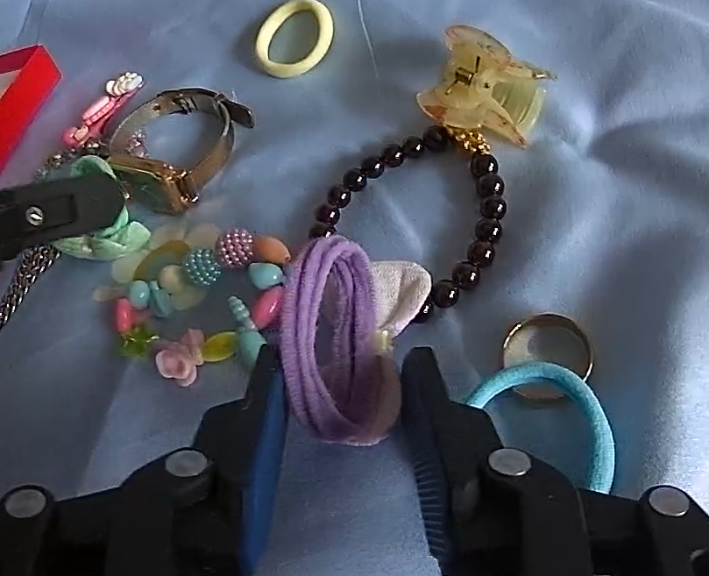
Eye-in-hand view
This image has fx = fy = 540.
foreground pick, the spot at (333, 267) vs the spot at (624, 474): The spot at (624, 474)
foreground pick, the spot at (701, 498) vs the spot at (490, 48): The spot at (701, 498)
foreground pick, the spot at (547, 444) vs the spot at (620, 116): The spot at (547, 444)
depth to the spot at (86, 416): 14.9 cm
line length the spot at (701, 498) to the spot at (333, 267): 10.3 cm
